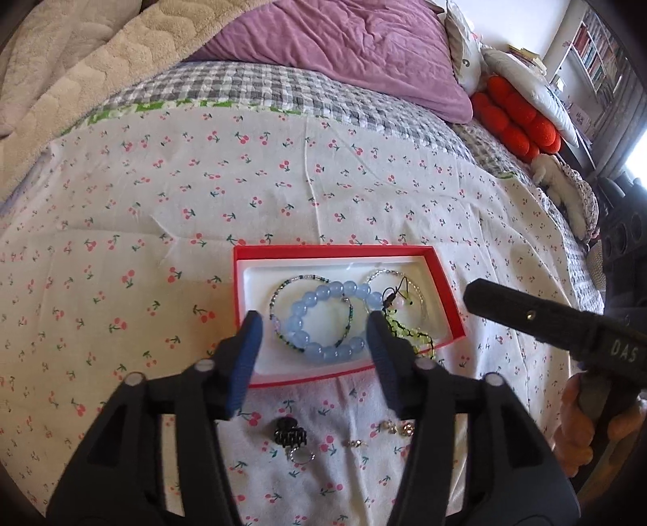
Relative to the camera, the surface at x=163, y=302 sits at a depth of 17 centimetres.
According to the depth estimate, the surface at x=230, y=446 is 13 centimetres from the camera.
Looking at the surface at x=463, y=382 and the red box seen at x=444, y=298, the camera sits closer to the surface at x=463, y=382.
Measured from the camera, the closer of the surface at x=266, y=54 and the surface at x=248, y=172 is the surface at x=248, y=172.
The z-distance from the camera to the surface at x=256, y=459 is 13 centimetres.
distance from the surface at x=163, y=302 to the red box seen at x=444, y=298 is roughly 24 centimetres
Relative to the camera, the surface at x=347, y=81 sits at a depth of 45 centimetres.
